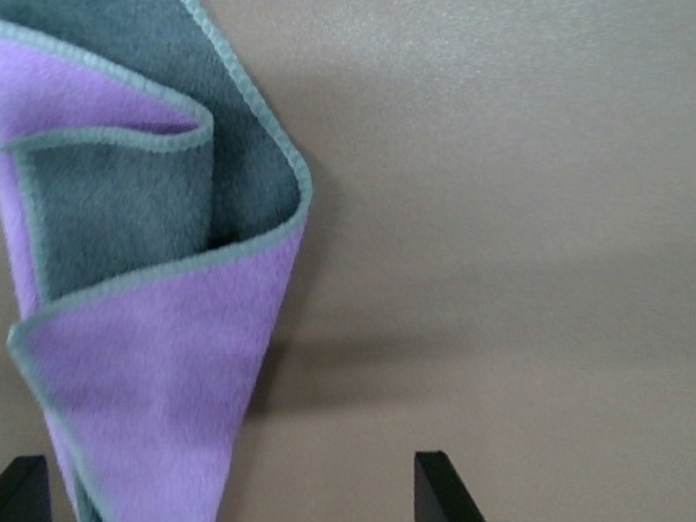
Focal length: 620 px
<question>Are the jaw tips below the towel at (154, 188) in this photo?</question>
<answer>yes</answer>
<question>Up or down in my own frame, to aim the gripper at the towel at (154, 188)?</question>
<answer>up</answer>
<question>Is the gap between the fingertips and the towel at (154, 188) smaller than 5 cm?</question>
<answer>no</answer>
